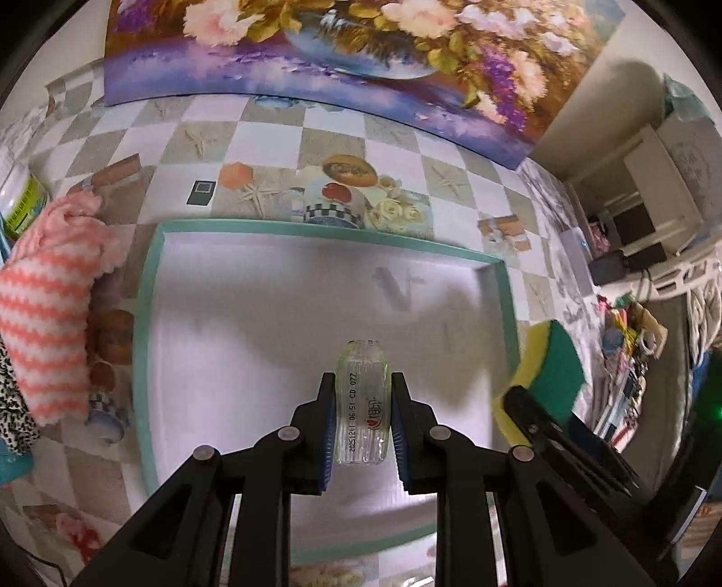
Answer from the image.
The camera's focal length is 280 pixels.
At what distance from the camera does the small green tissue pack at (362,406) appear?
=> Its depth is about 10.5 cm.
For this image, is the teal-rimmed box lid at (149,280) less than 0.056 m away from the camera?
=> no
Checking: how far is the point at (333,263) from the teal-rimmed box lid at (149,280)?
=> Approximately 13.3 cm.
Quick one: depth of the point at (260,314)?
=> Close to 18.0 cm.
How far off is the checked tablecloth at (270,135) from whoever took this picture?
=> The depth is 21.6 cm.
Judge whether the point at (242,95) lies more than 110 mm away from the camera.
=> yes
